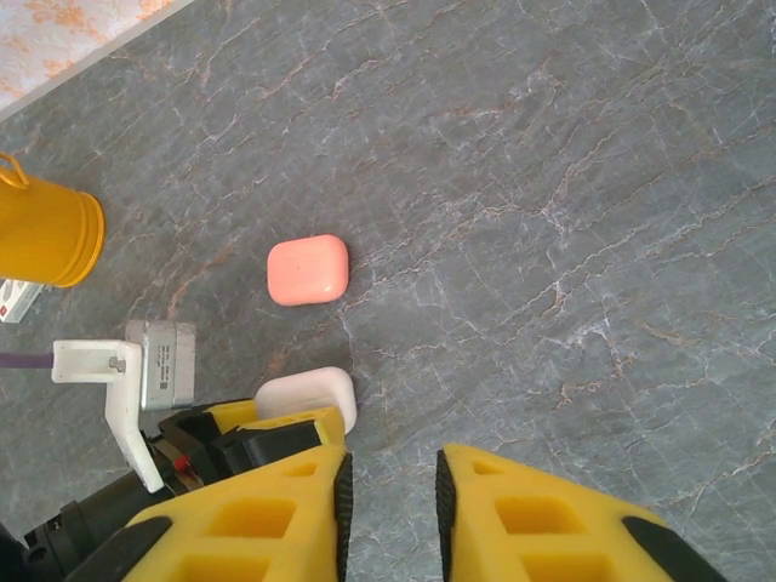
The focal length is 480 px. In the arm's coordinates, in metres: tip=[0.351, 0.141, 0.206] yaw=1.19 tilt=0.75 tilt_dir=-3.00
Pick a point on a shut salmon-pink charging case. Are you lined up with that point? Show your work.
Shut salmon-pink charging case: pixel (308, 269)
Where the gripper would land if lowered vertically: (537, 406)
Offset right in the image: about -0.138 m
Offset up in the image: about 0.086 m
Image right, in the arm's axes = (cos(yaw), sin(yaw)) = (cos(1.19), sin(1.19)) = (0.372, 0.928)
Image up, in the arm's axes = (-sin(yaw), cos(yaw)) = (-0.928, 0.372)
Move = offset right * image right + offset up * image up = -0.138 * (0.372, 0.928) + 0.086 * (-0.928, 0.372) = (-0.131, -0.096) m
New position = tip + move = (0.351, 0.141) + (-0.131, -0.096) = (0.220, 0.045) m
Length of the move = sqrt((-0.131)^2 + (-0.096)^2) = 0.162 m
Lined up (within 0.02 m)? 0.162 >= 0.02, so no
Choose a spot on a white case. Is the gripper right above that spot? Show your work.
White case: pixel (309, 394)
Where the gripper would land if lowered vertically: (537, 406)
Offset right in the image: about -0.127 m
Offset up in the image: about 0.006 m
Image right, in the arm's axes = (cos(yaw), sin(yaw)) = (cos(1.19), sin(1.19)) = (0.372, 0.928)
Image up, in the arm's axes = (-sin(yaw), cos(yaw)) = (-0.928, 0.372)
Move = offset right * image right + offset up * image up = -0.127 * (0.372, 0.928) + 0.006 * (-0.928, 0.372) = (-0.053, -0.116) m
New position = tip + move = (0.351, 0.141) + (-0.053, -0.116) = (0.298, 0.025) m
Length of the move = sqrt((-0.053)^2 + (-0.116)^2) = 0.128 m
Lined up (within 0.02 m)? 0.128 >= 0.02, so no
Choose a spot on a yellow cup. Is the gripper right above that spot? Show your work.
Yellow cup: pixel (43, 230)
Where the gripper would land if lowered vertically: (537, 406)
Offset right in the image: about -0.373 m
Offset up in the image: about 0.132 m
Image right, in the arm's axes = (cos(yaw), sin(yaw)) = (cos(1.19), sin(1.19)) = (0.372, 0.928)
Image up, in the arm's axes = (-sin(yaw), cos(yaw)) = (-0.928, 0.372)
Move = offset right * image right + offset up * image up = -0.373 * (0.372, 0.928) + 0.132 * (-0.928, 0.372) = (-0.261, -0.297) m
New position = tip + move = (0.351, 0.141) + (-0.261, -0.297) = (0.090, -0.156) m
Length of the move = sqrt((-0.261)^2 + (-0.297)^2) = 0.395 m
Lined up (within 0.02 m)? 0.395 >= 0.02, so no
